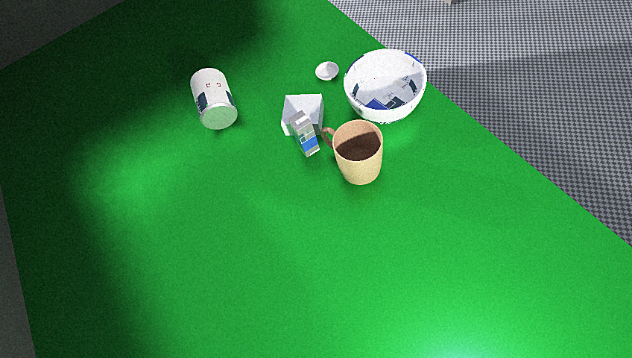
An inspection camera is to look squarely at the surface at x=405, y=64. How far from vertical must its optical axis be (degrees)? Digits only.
78

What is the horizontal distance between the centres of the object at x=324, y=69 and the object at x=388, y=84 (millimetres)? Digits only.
141

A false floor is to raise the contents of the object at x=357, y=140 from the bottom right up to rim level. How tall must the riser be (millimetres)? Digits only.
80

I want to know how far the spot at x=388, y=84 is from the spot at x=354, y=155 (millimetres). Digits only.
176

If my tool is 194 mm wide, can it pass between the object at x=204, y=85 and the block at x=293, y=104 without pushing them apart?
No.

